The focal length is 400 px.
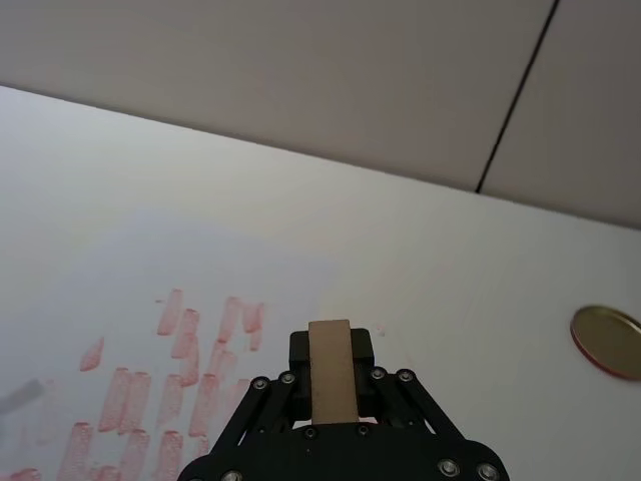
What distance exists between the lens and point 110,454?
0.787ft

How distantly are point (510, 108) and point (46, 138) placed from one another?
51.9 centimetres

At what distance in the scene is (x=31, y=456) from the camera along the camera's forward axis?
0.771ft

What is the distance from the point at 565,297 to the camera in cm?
35.3

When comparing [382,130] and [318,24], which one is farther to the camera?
[382,130]

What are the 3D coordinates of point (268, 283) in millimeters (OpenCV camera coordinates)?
(-42, 37, 344)

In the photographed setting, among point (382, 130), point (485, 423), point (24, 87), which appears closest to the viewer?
point (485, 423)

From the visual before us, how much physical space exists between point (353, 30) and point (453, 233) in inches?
8.63

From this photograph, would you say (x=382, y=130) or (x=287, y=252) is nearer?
(x=287, y=252)

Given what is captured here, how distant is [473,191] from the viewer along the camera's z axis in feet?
1.469

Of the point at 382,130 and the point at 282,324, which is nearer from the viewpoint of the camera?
the point at 282,324

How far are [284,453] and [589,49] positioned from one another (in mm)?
384

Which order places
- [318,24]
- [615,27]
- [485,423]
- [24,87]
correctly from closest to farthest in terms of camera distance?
[485,423]
[615,27]
[318,24]
[24,87]

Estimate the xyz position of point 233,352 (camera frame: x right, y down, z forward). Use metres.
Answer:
(-0.063, 0.084, 0.295)

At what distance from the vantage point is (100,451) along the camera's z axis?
240mm

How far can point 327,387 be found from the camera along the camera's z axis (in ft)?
0.486

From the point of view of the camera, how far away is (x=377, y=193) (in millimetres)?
432

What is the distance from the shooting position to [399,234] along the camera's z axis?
39.3cm

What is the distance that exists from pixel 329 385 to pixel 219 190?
1.028ft

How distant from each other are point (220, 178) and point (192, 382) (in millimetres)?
233

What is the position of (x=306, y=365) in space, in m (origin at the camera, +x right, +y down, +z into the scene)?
(-0.004, 0.049, 0.155)

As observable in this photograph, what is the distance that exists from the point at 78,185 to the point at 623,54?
0.518 m

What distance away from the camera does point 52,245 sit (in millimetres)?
356
